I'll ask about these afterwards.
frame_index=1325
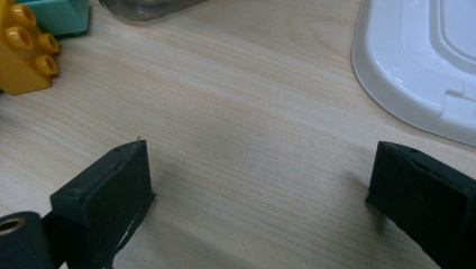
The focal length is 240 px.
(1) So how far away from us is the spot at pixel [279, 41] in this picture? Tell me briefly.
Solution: It's roughly 138 mm from the lens.
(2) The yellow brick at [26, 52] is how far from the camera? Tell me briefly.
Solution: Its depth is about 110 mm.
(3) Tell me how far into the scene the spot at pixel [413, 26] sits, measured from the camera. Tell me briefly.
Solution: Roughly 129 mm.
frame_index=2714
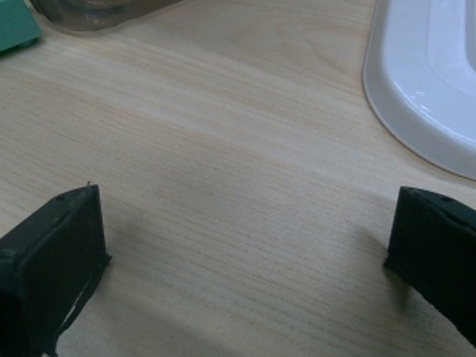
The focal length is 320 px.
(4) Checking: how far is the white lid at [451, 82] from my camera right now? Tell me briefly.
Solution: About 126 mm from the camera.
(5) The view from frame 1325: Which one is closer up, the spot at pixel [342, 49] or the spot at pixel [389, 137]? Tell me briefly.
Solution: The spot at pixel [389, 137], it seems.
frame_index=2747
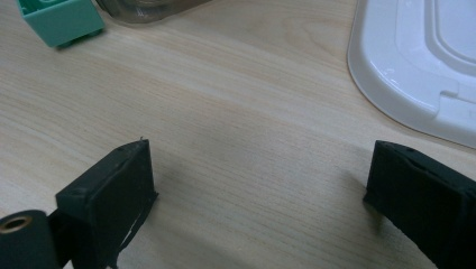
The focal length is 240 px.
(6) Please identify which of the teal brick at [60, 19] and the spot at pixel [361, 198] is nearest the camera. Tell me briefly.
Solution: The spot at pixel [361, 198], I think.
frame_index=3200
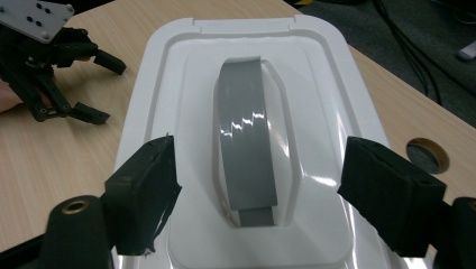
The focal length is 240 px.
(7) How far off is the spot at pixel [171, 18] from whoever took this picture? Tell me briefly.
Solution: About 435 mm from the camera.
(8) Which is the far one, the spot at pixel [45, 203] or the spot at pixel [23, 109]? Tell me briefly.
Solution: I think the spot at pixel [23, 109].
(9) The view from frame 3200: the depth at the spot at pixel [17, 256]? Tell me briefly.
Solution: That's 242 mm.
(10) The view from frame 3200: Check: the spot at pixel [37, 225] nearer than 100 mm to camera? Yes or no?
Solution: No
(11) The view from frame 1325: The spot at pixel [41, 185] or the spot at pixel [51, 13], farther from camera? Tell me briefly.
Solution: That would be the spot at pixel [51, 13].
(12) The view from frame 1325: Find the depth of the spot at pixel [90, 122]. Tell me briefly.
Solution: Maybe 114 mm.
